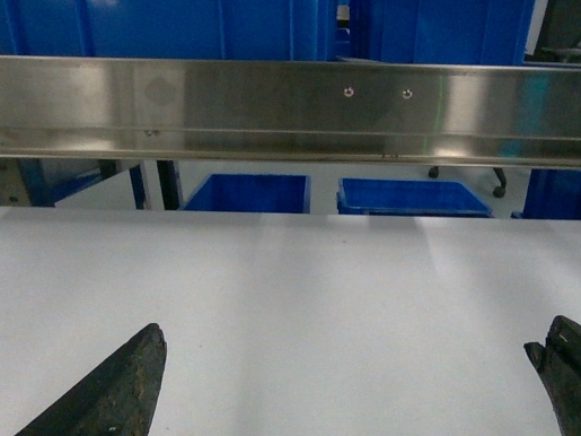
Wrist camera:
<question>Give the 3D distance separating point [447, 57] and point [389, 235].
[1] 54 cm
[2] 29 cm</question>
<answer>[1]</answer>
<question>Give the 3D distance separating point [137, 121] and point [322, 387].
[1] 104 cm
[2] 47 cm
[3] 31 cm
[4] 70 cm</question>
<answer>[3]</answer>
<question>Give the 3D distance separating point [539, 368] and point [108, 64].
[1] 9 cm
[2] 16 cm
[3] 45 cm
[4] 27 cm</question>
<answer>[3]</answer>
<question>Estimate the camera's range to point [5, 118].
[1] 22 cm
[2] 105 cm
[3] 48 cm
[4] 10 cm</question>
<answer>[3]</answer>
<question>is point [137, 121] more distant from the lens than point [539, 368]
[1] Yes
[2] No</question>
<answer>[1]</answer>
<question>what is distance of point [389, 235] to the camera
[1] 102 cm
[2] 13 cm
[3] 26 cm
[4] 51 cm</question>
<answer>[4]</answer>
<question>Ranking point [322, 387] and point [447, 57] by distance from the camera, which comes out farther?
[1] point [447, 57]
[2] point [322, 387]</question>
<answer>[1]</answer>
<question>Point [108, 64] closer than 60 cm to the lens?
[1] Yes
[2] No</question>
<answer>[1]</answer>
